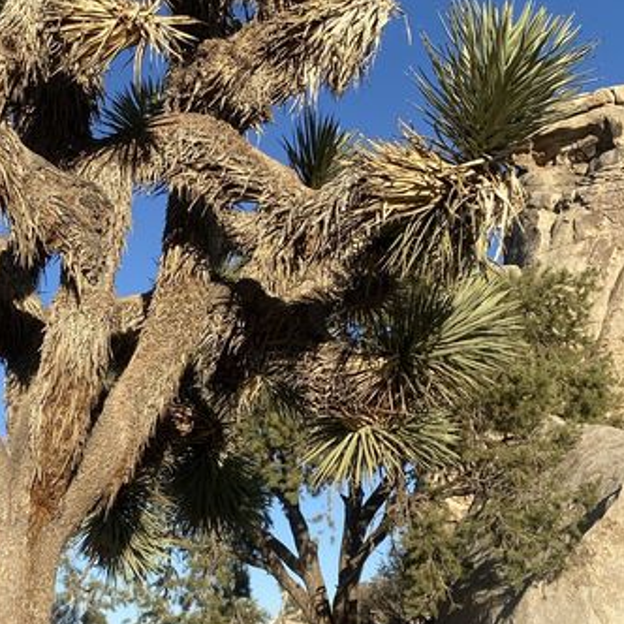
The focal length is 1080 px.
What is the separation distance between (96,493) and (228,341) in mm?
1822

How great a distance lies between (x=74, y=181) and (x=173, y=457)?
182 inches

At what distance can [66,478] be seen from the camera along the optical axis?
797 centimetres

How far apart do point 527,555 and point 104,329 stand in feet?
17.3

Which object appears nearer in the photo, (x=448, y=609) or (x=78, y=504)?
(x=78, y=504)

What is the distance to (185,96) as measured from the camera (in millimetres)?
9105

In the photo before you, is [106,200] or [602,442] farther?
[602,442]

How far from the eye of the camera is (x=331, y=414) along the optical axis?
9546mm

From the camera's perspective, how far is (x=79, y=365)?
313 inches

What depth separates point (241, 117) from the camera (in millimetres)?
9097

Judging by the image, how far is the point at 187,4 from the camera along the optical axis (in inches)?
376

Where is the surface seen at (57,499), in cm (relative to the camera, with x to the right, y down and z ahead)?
(-187, 137, 792)

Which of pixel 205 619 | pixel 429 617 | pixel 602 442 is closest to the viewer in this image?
pixel 602 442

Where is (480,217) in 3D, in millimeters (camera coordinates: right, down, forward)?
(1126, -644, 7369)

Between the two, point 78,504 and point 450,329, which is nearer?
point 78,504

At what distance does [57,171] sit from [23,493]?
2453 mm

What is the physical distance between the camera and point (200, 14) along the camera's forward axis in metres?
9.54

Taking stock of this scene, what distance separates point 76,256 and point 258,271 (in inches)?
56.7

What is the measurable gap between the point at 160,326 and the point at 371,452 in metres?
2.16

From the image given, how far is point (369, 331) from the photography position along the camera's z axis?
31.6 feet

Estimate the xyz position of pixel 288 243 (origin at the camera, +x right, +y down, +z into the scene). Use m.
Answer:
(-0.18, -0.51, 8.03)

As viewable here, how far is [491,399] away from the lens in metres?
13.8

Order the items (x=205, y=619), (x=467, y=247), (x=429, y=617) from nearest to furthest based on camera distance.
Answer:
(x=467, y=247) → (x=429, y=617) → (x=205, y=619)
